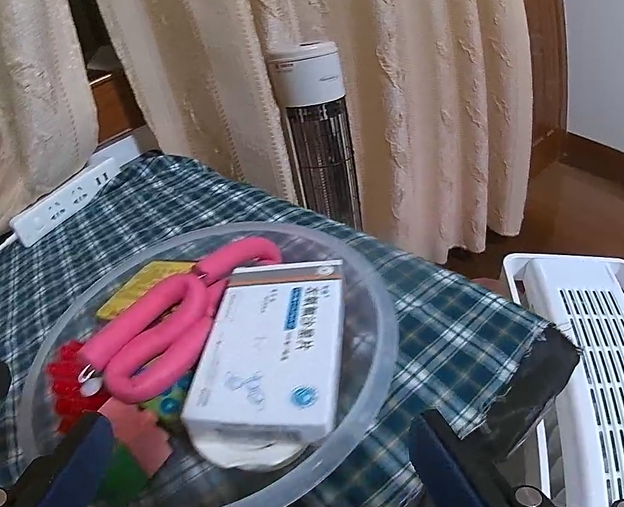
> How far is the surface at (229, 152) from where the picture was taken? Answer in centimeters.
Close to 63.8cm.
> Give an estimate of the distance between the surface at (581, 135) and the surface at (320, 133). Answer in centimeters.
210.6cm or so.
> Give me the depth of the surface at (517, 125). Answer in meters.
Around 1.145m.
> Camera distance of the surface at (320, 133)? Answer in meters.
The surface at (320, 133) sits about 0.669m away.
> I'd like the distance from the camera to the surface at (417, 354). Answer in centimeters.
I'd estimate 20.4cm.
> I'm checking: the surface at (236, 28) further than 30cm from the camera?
Yes
